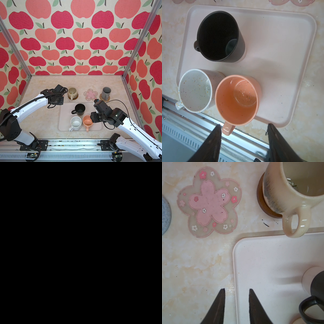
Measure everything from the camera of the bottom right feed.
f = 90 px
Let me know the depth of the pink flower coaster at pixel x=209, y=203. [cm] approx. 20.9 centimeters
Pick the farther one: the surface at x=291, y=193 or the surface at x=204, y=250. the surface at x=204, y=250
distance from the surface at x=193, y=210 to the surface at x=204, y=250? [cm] approx. 9.4 centimeters
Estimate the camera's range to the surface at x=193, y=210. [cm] approx. 20.9 centimeters
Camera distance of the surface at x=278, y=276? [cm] approx. 22.3 centimeters
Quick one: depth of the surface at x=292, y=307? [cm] approx. 22.8 centimeters
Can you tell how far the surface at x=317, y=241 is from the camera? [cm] approx. 22.1 centimeters
